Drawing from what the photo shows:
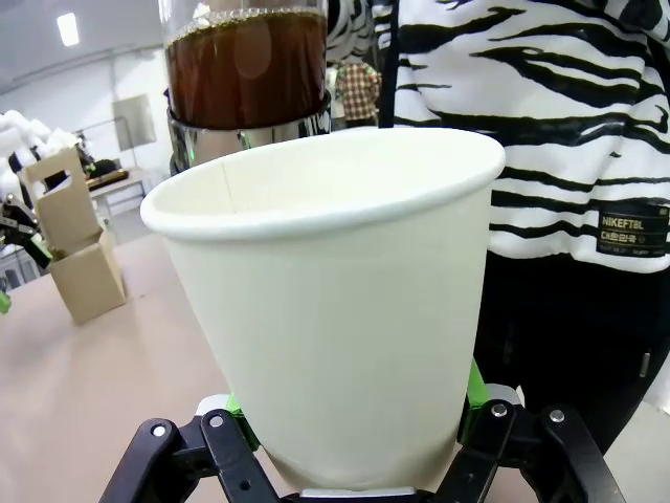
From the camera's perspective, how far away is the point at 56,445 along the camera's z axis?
0.765 feet

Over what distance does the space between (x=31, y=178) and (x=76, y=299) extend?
0.182 meters

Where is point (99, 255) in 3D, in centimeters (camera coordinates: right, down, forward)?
(-30.4, -0.6, 42.9)

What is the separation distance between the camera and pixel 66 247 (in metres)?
0.476

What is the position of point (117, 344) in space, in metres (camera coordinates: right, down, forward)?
(-0.245, 0.095, 0.374)

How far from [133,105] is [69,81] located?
1.185 metres

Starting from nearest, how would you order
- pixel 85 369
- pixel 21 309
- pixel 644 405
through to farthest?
pixel 85 369 → pixel 21 309 → pixel 644 405

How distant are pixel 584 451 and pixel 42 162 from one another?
0.612 metres

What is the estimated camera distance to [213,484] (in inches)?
8.14

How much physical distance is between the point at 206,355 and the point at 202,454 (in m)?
0.267

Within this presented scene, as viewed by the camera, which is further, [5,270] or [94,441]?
[5,270]

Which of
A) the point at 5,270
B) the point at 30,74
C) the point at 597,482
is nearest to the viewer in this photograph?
the point at 597,482

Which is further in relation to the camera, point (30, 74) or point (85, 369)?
point (30, 74)

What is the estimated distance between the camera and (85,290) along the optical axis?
0.424 meters

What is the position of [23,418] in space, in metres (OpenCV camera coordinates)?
(-0.309, 0.157, 0.261)

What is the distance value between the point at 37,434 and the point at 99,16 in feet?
14.763

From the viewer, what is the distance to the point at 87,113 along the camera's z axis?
4690 mm

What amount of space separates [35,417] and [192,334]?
0.196m

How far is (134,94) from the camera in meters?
5.031

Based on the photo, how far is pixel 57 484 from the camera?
0.196m

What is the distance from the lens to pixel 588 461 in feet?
0.218

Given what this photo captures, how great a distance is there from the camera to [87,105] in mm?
4654

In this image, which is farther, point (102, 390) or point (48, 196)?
point (48, 196)
